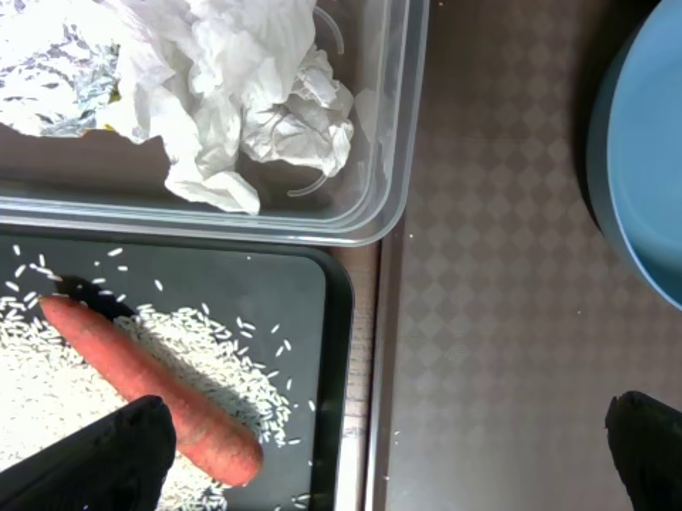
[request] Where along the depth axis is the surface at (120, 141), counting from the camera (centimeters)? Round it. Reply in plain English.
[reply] The camera is 24 cm from the surface at (120, 141).
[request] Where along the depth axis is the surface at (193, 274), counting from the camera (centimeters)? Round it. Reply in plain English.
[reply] The camera is 25 cm from the surface at (193, 274).
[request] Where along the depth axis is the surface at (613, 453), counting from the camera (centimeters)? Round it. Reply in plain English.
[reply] The camera is 9 cm from the surface at (613, 453).
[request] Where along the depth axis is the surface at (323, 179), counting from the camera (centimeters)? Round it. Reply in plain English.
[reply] The camera is 25 cm from the surface at (323, 179).
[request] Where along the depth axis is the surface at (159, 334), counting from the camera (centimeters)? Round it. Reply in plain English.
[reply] The camera is 25 cm from the surface at (159, 334).
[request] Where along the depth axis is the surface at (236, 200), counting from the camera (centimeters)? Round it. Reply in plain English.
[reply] The camera is 19 cm from the surface at (236, 200).
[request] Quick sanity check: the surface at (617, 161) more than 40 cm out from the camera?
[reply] No
